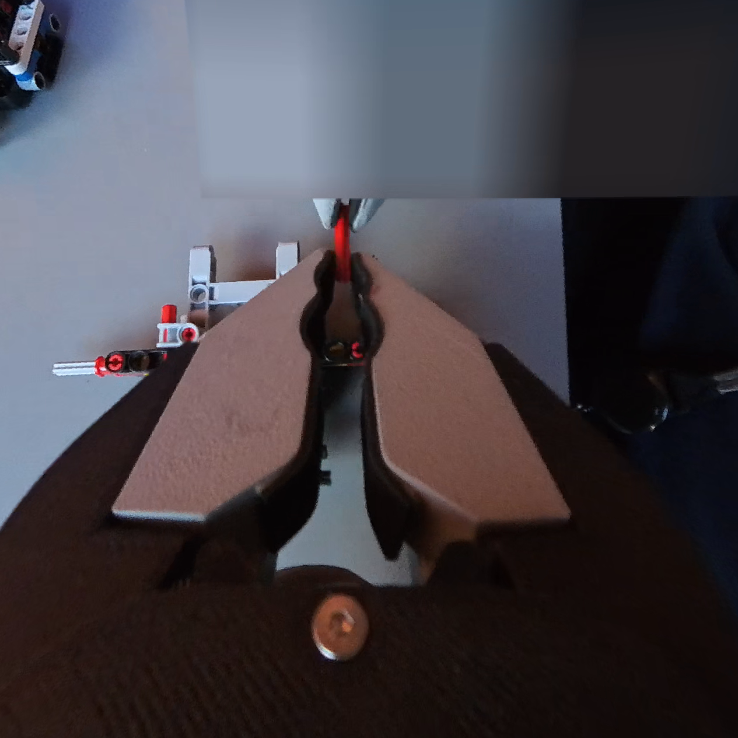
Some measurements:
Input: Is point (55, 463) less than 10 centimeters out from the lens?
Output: yes
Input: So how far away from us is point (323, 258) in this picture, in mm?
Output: About 120 millimeters from the camera.
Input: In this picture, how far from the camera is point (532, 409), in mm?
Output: Point (532, 409) sits about 84 millimeters away.
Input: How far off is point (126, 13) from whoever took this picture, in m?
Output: Roughly 0.197 meters.
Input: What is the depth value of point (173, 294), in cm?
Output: I'd say 18.2 centimeters.
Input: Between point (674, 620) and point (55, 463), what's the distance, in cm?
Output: Estimated: 8.4 centimeters.
